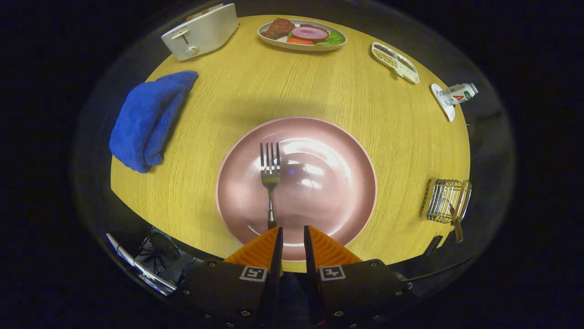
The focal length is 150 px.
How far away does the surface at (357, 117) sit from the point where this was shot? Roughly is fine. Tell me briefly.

21 cm from the camera.

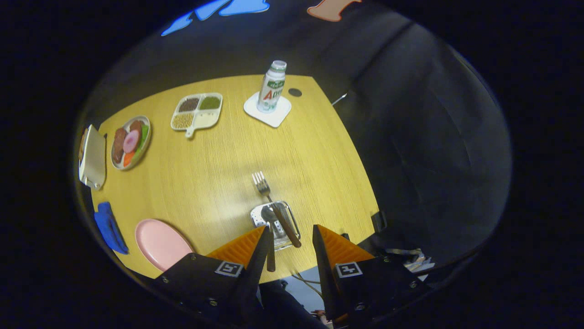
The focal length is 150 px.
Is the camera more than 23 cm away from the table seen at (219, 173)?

Yes

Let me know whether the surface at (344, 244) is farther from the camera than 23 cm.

No

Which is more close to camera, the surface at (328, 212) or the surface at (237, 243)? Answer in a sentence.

The nearer one is the surface at (237, 243).

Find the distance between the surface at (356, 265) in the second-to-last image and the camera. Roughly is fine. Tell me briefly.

Looks like 7 cm.

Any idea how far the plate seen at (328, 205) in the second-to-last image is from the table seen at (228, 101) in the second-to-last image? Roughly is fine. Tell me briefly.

23 cm or so.

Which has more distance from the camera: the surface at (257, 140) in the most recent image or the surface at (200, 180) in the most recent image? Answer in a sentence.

That would be the surface at (257, 140) in the most recent image.

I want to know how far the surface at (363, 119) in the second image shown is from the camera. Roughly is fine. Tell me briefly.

73 cm or so.

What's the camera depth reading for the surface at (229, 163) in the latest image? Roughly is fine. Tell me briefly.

About 35 cm.

